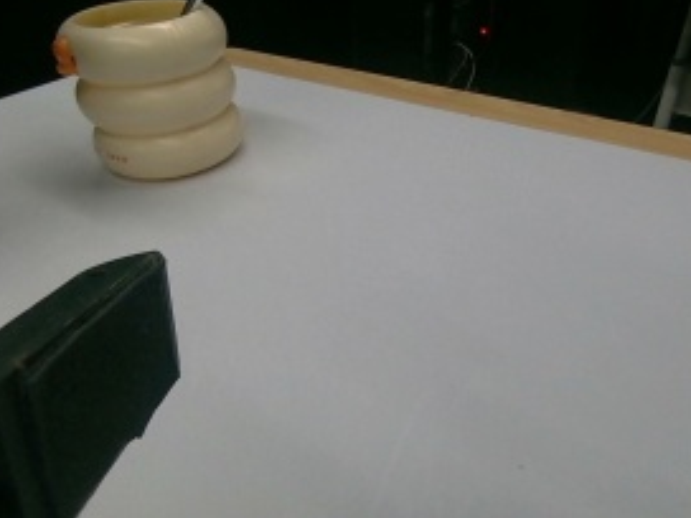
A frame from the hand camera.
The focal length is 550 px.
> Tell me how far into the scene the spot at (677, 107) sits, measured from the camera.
About 146.1 cm.
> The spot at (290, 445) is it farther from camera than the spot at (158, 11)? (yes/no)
No.
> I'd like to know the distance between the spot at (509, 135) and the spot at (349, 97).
About 15.1 cm.
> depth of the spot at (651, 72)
About 146.3 cm.
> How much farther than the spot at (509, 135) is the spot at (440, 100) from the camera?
About 11.2 cm.
